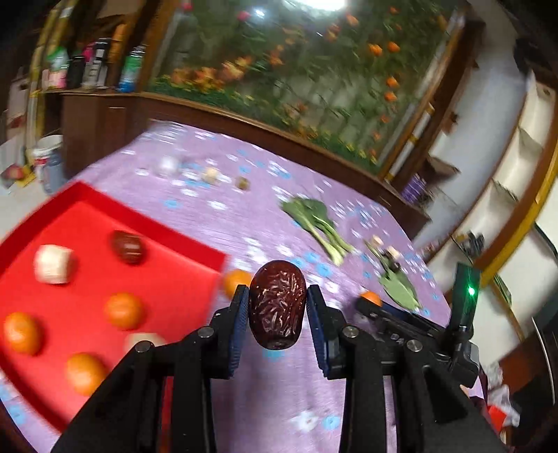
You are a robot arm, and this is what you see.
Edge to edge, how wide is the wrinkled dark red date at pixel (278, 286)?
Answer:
3.0cm
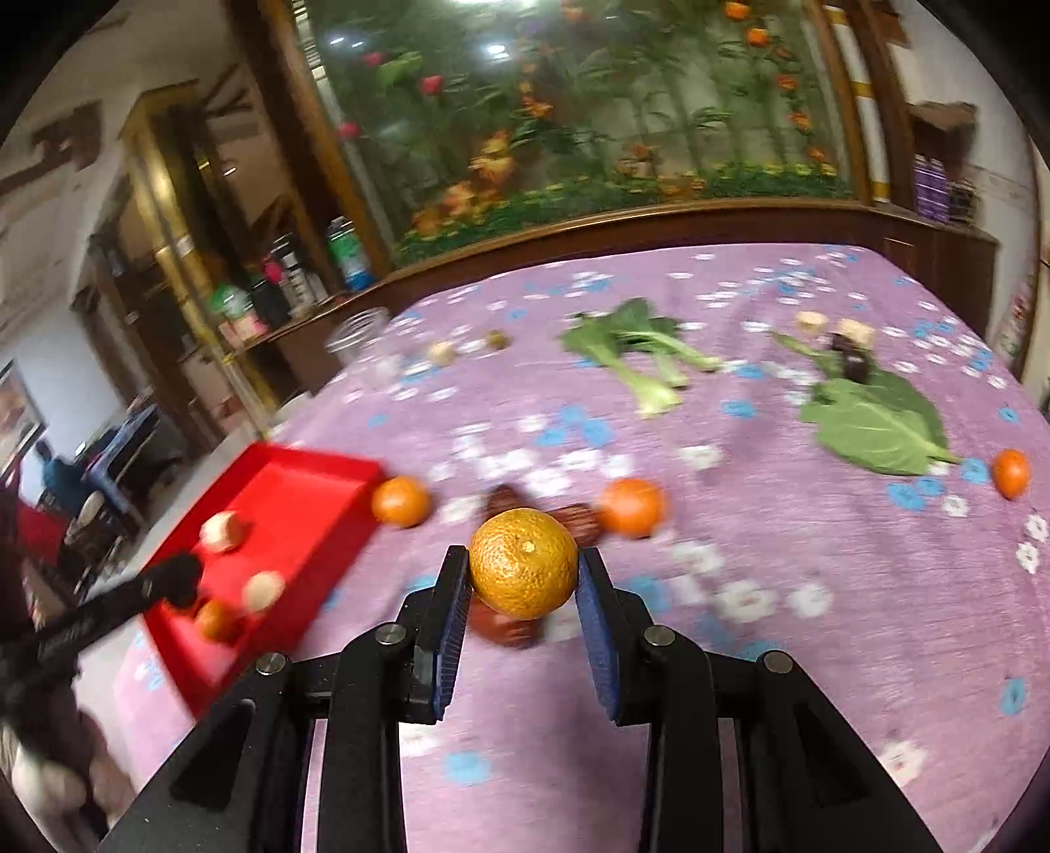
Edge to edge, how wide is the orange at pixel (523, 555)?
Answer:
3.0cm
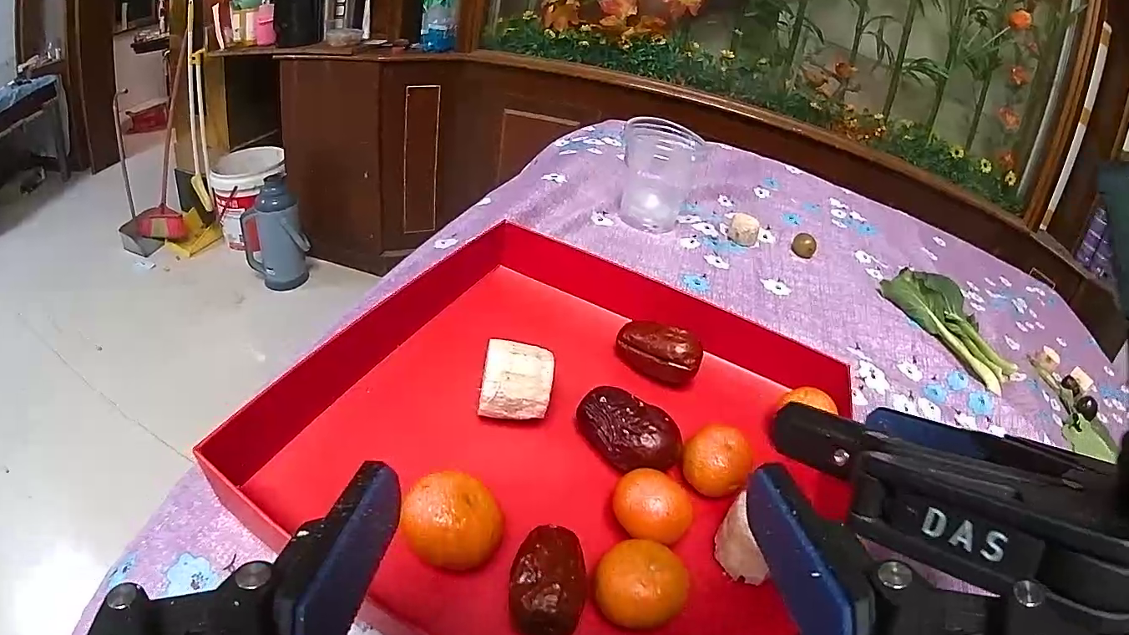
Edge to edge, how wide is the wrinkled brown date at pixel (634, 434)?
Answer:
3.1cm
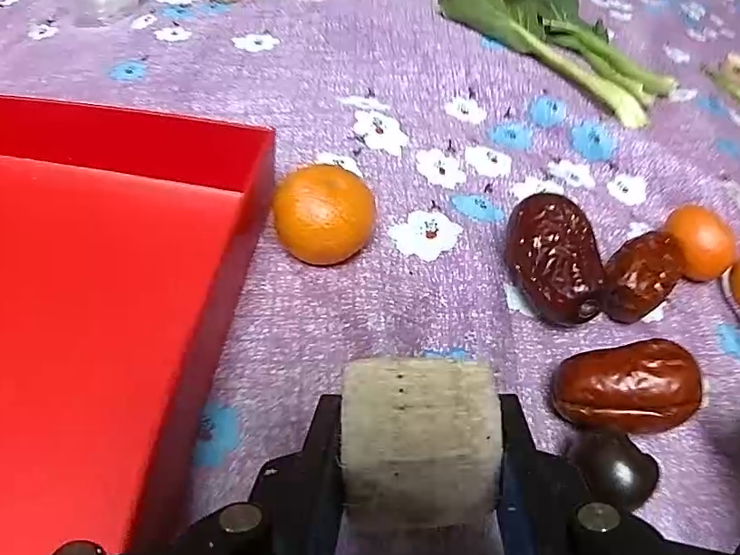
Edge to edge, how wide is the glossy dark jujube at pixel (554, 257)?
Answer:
3.1cm
